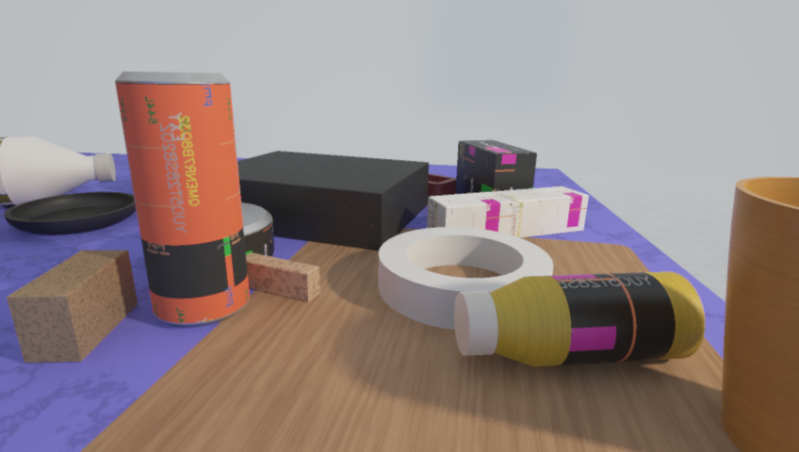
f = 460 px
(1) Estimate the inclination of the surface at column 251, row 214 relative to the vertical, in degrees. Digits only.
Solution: 90
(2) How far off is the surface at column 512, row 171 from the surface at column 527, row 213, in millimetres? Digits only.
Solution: 65
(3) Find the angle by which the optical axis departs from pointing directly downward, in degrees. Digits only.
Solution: 72
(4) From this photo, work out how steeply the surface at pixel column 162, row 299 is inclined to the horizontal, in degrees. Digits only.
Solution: 90
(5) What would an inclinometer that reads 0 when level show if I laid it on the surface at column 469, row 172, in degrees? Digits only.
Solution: 90
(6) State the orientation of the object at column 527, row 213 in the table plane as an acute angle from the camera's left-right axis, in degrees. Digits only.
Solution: 20
